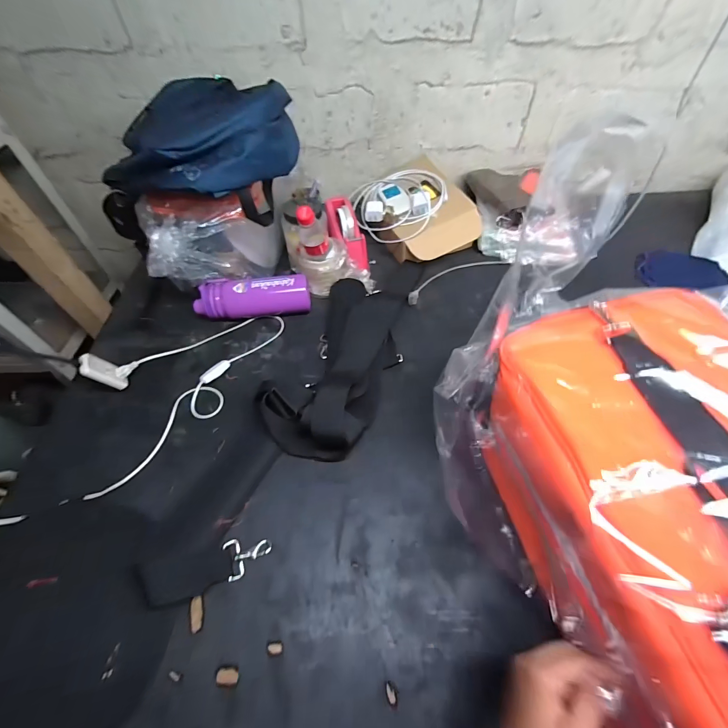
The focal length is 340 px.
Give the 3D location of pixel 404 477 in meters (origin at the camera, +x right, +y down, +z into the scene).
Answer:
(0.063, 0.179, 0.531)

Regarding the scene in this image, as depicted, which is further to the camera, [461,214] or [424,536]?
[461,214]

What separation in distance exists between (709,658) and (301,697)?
1.273 ft

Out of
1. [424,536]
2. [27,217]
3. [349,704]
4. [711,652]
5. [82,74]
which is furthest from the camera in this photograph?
[82,74]

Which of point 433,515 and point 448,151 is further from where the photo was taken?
point 448,151

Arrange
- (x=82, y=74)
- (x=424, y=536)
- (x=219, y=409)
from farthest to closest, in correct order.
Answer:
(x=82, y=74)
(x=219, y=409)
(x=424, y=536)

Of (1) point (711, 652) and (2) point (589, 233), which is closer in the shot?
(1) point (711, 652)

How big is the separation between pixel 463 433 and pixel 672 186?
1168mm

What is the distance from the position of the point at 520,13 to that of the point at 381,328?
0.766m

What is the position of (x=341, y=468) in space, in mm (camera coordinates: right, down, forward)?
(-37, 167, 537)

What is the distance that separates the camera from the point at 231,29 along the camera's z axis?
29.82 inches

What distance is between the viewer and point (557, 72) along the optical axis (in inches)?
32.59

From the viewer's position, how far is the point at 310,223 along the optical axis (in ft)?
1.989

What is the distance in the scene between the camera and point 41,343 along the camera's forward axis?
0.920 m

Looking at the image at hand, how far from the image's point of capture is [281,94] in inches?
24.49

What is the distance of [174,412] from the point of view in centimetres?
59.4

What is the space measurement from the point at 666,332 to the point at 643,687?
1.150 feet

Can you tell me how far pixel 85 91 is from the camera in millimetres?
834

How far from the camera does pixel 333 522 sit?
0.491 m

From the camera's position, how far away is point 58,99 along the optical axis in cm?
83.8

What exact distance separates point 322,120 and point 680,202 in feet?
3.213

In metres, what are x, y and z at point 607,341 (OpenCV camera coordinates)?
(0.285, -0.026, 0.393)

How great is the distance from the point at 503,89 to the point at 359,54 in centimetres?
37.0
